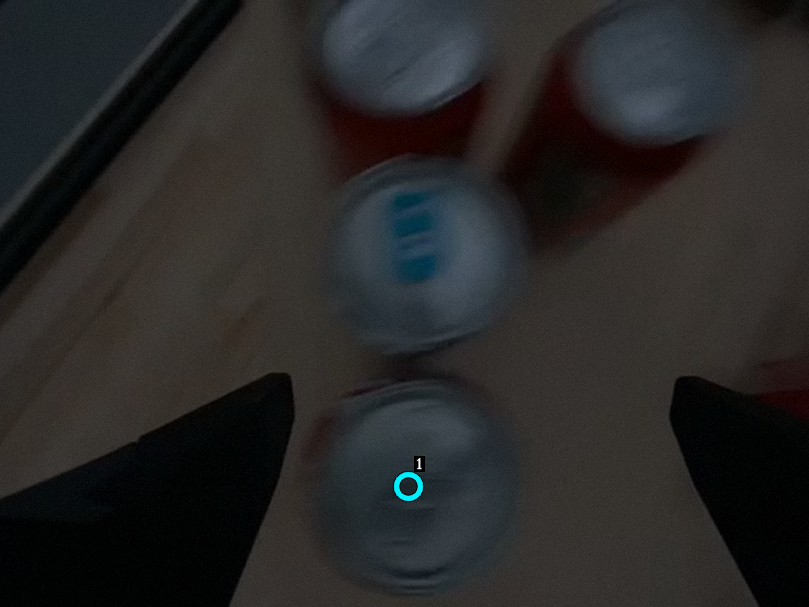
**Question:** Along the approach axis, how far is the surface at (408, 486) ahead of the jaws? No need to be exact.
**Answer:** 2 centimetres

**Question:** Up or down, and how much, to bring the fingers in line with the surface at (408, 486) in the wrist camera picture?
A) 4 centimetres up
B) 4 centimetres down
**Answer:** B

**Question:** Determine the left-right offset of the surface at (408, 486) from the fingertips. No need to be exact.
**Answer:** 2 centimetres to the left

